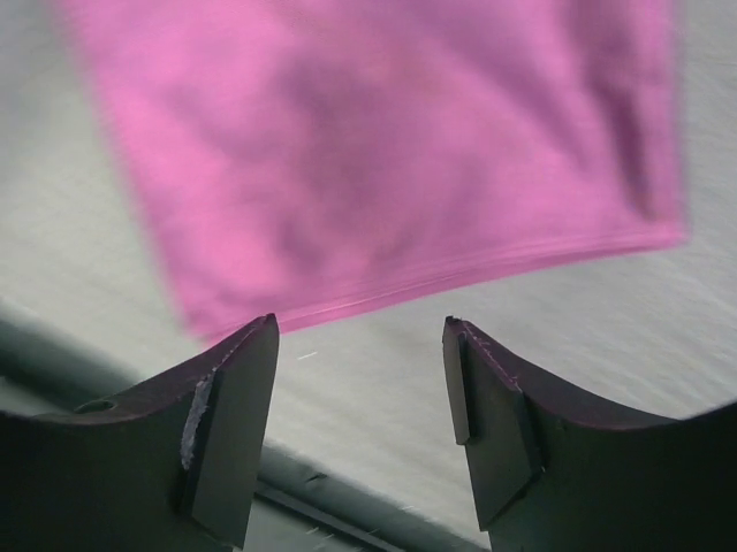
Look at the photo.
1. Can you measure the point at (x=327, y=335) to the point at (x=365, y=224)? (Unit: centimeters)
6.1
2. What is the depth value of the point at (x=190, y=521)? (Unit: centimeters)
7.9
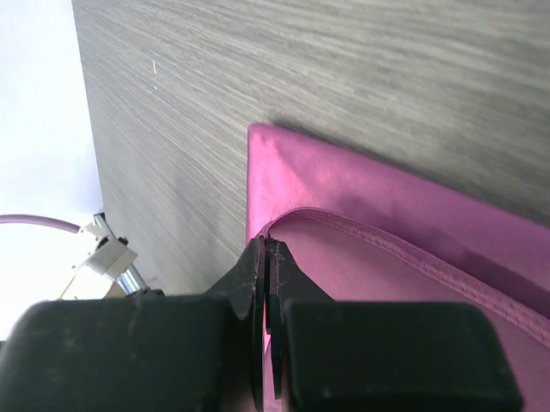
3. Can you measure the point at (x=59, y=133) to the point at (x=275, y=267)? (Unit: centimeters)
58.3
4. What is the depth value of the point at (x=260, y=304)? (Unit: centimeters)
7.6
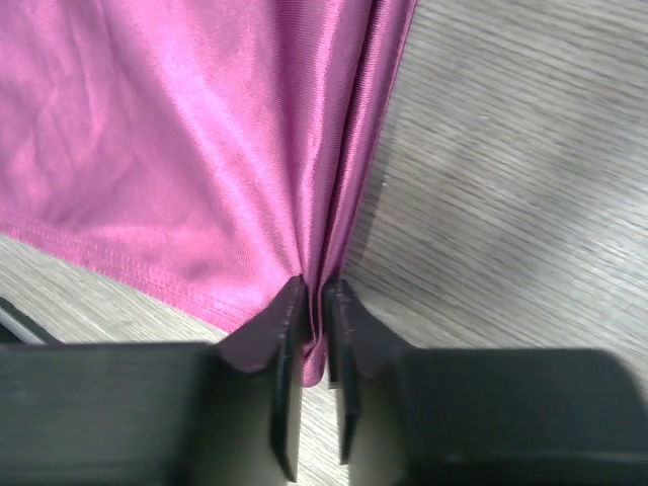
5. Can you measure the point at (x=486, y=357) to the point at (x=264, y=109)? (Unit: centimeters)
13.1
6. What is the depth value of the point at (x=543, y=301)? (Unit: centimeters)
12.6
